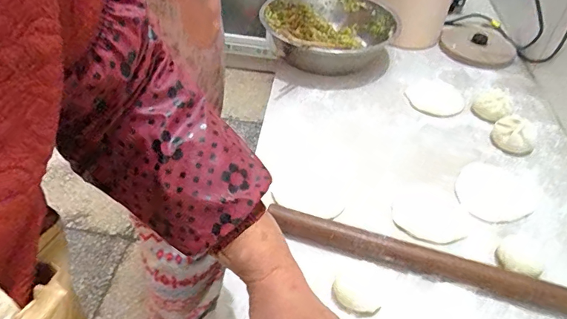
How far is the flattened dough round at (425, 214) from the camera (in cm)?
58.2
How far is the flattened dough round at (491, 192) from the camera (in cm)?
61.7
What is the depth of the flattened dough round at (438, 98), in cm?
79.7
